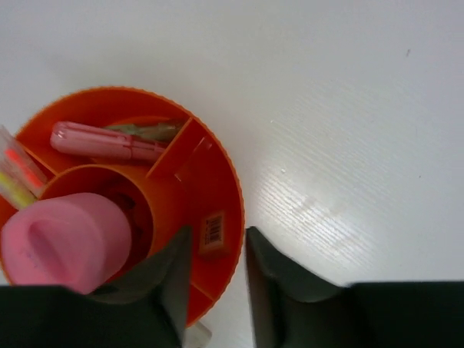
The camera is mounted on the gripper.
If you slide a sheet of paper up over the printed photo from its bottom edge, which of the pink pen at pixel 99,140 or the barcode sticker at pixel 213,233 gets hidden first?
the barcode sticker

If the picture were reflected across its vertical centre line, is the barcode sticker at pixel 213,233 then to the right or left of the pink pen at pixel 99,140?
left

Which way should a wrist camera swing, right or left, to re-center its view from the barcode sticker at pixel 213,233 to the pink pen at pixel 99,140?
left

